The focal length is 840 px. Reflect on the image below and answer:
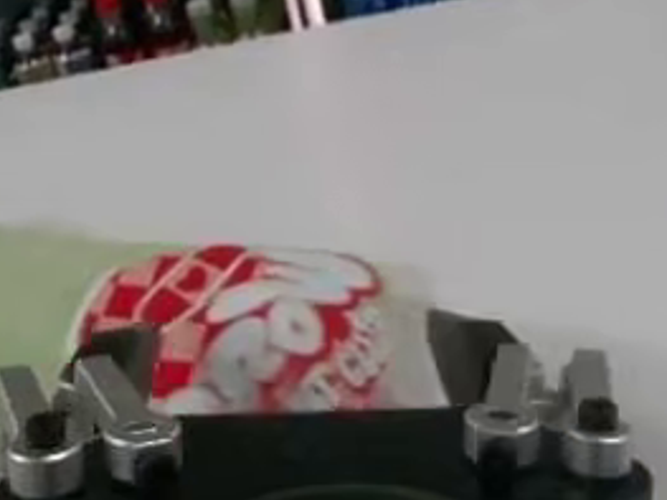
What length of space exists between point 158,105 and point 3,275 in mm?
150

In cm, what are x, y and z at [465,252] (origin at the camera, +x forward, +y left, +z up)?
(28.9, -4.5, -0.1)

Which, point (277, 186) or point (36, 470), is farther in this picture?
point (277, 186)

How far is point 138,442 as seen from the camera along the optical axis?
16.6 centimetres

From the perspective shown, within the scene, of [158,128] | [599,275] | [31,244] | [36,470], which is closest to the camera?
[36,470]

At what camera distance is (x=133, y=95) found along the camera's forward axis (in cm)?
46.0

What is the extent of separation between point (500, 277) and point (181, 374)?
0.107 m

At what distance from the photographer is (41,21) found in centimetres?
137.4

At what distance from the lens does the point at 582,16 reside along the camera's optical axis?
42.6cm

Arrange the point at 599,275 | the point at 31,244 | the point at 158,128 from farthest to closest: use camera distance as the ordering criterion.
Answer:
the point at 158,128 > the point at 31,244 > the point at 599,275

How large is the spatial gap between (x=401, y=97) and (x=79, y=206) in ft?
0.510

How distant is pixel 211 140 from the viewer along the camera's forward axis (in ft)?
1.297

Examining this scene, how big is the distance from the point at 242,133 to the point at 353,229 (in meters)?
0.109

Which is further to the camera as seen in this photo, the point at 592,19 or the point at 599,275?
the point at 592,19

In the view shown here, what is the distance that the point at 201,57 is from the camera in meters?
0.483

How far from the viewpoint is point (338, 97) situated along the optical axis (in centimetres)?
40.8

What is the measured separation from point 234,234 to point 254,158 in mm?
58

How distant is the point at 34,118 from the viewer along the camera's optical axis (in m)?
0.460

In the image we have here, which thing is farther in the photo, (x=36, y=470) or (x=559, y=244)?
(x=559, y=244)

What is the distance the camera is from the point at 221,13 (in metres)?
1.327

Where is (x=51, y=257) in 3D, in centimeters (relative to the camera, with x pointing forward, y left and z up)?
(32.8, 11.0, -0.3)

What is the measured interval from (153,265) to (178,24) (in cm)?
109.9

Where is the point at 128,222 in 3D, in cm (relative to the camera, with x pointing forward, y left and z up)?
(35.1, 8.6, 1.2)
